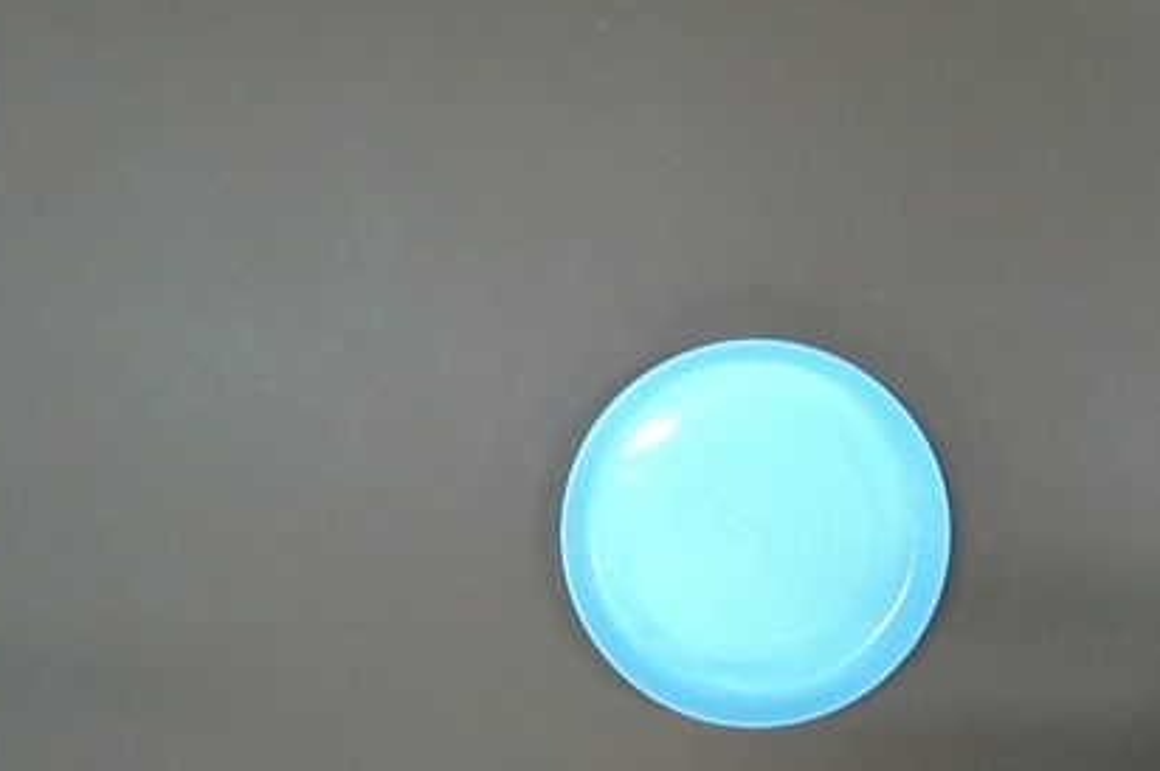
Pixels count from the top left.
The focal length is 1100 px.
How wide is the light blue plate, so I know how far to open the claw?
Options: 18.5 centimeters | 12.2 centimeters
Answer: 18.5 centimeters
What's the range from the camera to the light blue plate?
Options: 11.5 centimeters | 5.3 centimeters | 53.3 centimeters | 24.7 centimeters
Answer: 53.3 centimeters
